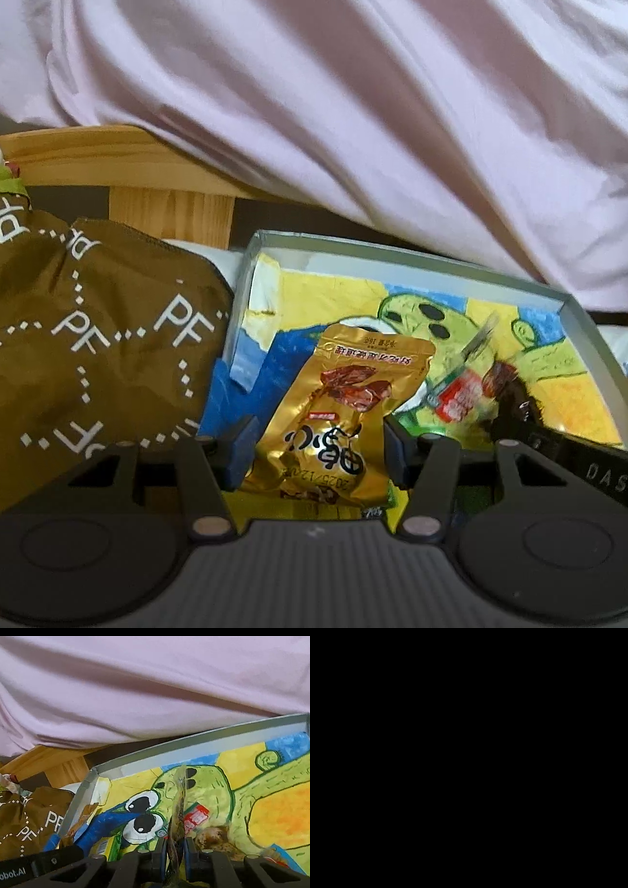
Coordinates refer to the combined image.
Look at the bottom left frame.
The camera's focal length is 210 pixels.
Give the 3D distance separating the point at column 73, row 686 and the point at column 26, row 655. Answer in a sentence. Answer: A string stretched from the point at column 73, row 686 to the point at column 26, row 655 would measure 14.8 centimeters.
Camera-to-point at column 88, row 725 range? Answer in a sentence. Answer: The camera's distance to the point at column 88, row 725 comes out to 32.0 centimeters.
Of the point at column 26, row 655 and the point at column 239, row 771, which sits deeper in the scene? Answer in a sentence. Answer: Between the point at column 26, row 655 and the point at column 239, row 771, the one lying at greater depth is the point at column 26, row 655.
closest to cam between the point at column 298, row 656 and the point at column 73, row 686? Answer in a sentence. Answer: Of the point at column 73, row 686 and the point at column 298, row 656, the one nearer the lens is the point at column 298, row 656.
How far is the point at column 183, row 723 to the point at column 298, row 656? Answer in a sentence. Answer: distance from the point at column 183, row 723 to the point at column 298, row 656 is roughly 20.3 centimeters
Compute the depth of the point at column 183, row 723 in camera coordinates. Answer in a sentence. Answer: The depth of the point at column 183, row 723 is 28.3 centimeters.
